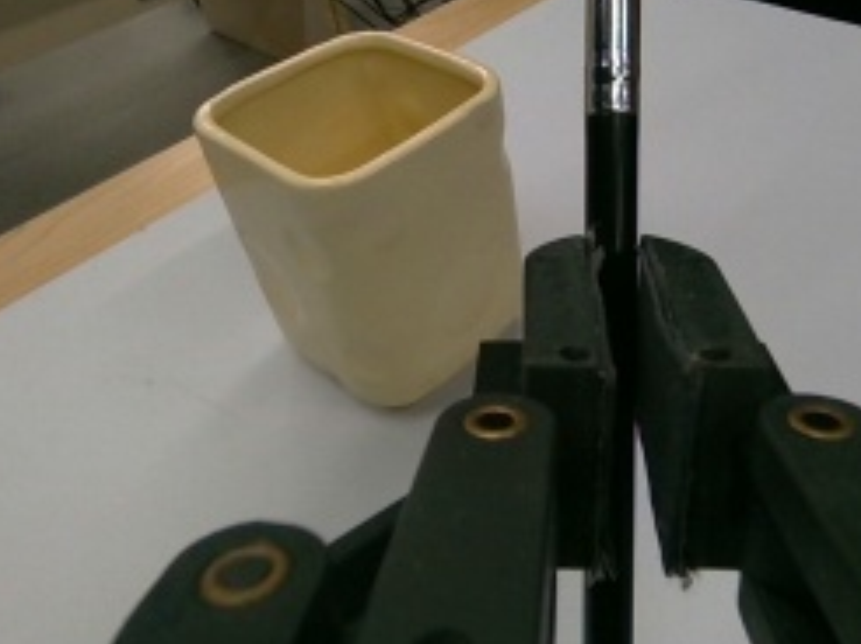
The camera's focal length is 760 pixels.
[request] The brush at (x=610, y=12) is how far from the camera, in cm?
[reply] 8.8
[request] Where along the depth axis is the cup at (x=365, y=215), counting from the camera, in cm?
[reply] 22.1
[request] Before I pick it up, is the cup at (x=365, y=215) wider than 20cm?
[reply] no
